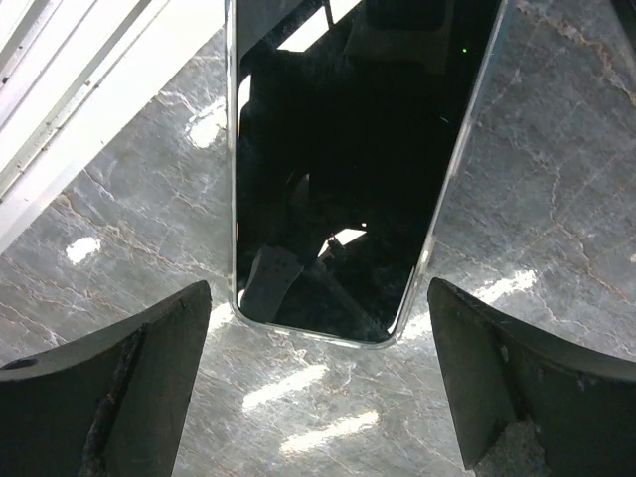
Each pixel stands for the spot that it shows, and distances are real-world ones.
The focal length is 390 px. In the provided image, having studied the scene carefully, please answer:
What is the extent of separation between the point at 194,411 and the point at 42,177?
0.15 m

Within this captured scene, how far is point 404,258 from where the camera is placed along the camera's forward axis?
144mm

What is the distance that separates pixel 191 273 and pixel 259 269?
0.04m

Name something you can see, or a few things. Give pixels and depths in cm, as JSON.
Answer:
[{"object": "phone", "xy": [348, 169], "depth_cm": 12.9}]

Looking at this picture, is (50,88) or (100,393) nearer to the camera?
(100,393)

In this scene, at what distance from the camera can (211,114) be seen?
0.440 ft

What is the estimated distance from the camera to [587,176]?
0.13 metres

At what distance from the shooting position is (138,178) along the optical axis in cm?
15.2

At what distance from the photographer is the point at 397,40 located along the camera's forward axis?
0.352 ft

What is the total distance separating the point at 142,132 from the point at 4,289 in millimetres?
129

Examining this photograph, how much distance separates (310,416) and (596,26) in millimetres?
213

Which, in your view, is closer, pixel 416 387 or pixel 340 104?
pixel 340 104

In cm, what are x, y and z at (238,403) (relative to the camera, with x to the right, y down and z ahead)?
(-4.9, 9.4, 22.2)

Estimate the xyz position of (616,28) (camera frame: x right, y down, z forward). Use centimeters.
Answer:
(8.1, -5.8, 10.7)

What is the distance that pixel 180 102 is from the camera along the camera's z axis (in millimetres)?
133

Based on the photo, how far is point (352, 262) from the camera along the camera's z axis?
5.83 inches

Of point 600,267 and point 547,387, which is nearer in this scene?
point 547,387

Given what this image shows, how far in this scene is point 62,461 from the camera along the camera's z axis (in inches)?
2.69
